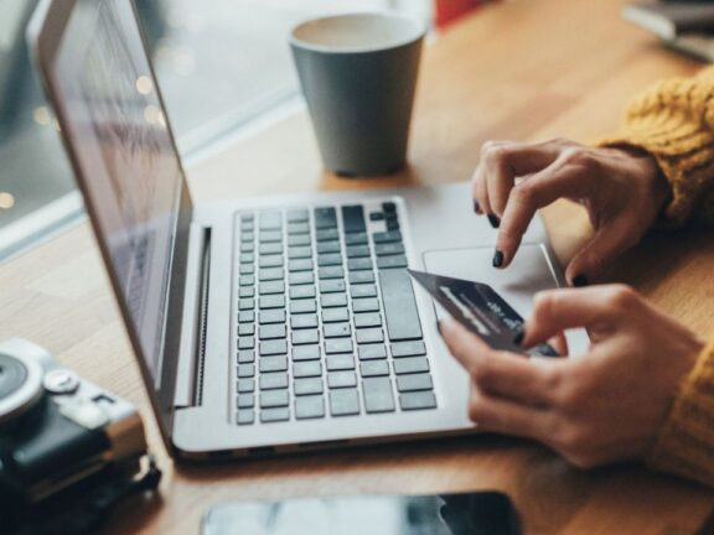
**The laptop keyboard: how wide (metres)? A rough figure will do. Number only.**
0.2

**Looking at this photo, what's the depth of the laptop keyboard (metres)? A rough figure will do. Number only.**
1.6

